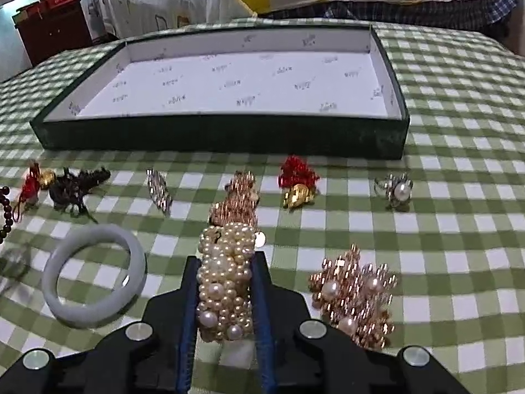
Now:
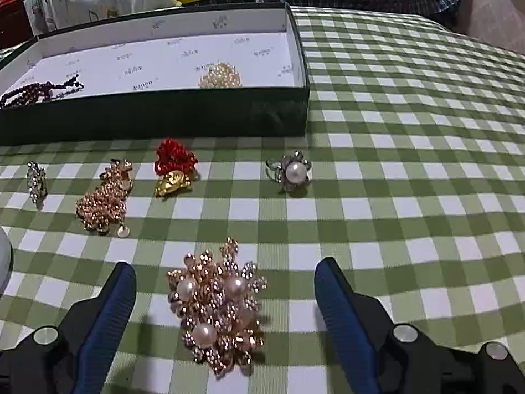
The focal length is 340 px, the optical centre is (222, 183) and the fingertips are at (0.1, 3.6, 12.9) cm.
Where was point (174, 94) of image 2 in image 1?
[294, 118]
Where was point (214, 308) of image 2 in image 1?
[356, 304]
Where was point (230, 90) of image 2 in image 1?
[344, 118]
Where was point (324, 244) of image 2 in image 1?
[426, 252]
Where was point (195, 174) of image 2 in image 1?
[315, 189]
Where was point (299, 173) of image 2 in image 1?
[405, 192]
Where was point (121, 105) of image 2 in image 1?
[242, 121]
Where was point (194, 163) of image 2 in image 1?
[315, 179]
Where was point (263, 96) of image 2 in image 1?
[372, 125]
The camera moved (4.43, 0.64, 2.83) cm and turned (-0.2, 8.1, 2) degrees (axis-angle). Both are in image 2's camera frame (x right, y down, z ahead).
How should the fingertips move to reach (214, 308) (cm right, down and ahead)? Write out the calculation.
Match in image 1: (356, 304)
Lens distortion: too large to triangulate
Depth by eye ~ 11.8 cm
Right of the camera ~ -0.3 cm
Down from the camera ~ 4.6 cm
From the fingertips = (right, down, depth) - fingertips = (-0.3, 4.6, 11.8) - (0.1, 3.6, 12.9) = (-0.4, 1.0, -1.1) cm
Between the fingers? yes
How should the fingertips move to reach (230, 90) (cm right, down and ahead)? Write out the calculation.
Match in image 1: (344, 118)
Lens distortion: too large to triangulate
Depth by eye ~ 19.2 cm
Right of the camera ~ 0.4 cm
Down from the camera ~ -5.4 cm
From the fingertips = (right, down, depth) - fingertips = (0.4, -5.4, 19.2) - (0.1, 3.6, 12.9) = (0.3, -9.0, 6.3) cm
Between the fingers? no
